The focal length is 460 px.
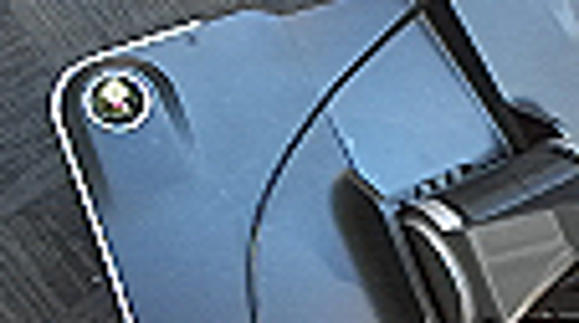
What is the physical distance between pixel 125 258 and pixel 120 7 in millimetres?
476

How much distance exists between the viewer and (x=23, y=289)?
23.75 inches

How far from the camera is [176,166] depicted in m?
0.408

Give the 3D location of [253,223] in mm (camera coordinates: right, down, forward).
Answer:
(-30, 54, 405)

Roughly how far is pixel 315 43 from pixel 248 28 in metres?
0.066

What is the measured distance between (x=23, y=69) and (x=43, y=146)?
0.366 feet

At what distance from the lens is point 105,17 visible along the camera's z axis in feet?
2.353

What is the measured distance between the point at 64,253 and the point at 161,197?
311 mm

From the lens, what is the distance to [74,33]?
704 millimetres

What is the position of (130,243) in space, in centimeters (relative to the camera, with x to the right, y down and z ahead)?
(-12.7, 6.7, 38.3)

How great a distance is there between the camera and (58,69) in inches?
27.13

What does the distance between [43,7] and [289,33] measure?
0.430 meters

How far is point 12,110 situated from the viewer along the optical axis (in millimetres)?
662

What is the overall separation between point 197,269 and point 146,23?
0.471 meters

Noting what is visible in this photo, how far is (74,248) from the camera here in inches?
24.90

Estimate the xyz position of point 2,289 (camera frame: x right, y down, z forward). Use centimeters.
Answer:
(-35.4, 16.0, 59.9)

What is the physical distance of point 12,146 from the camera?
0.650 m

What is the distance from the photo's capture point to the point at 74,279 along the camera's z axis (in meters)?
0.623
